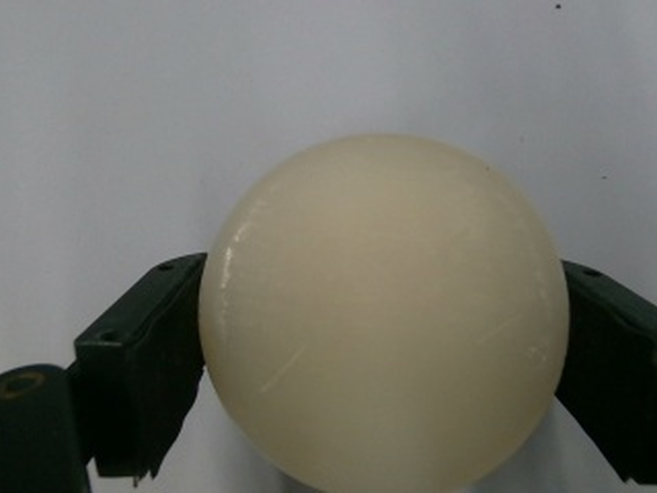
Along the camera's viewing axis, the round cream soap bar near column 384, row 313 is 6.4cm out.
Measured point to point, the round cream soap bar near column 384, row 313 and the point at column 321, row 325 are 0.9cm apart.
The camera sees the point at column 321, row 325 at a depth of 6.4cm.
From the viewpoint of this photo, the point at column 345, row 146 is 7.0cm away.
Along the camera's viewing axis, the point at column 612, row 465 is 7.0cm out.
The difference in camera distance, the point at column 647, row 210 minus the point at column 306, row 216, is 4.2cm.
A string stretched from the point at column 278, row 393 to the point at column 306, row 216 would measure 2.6cm.
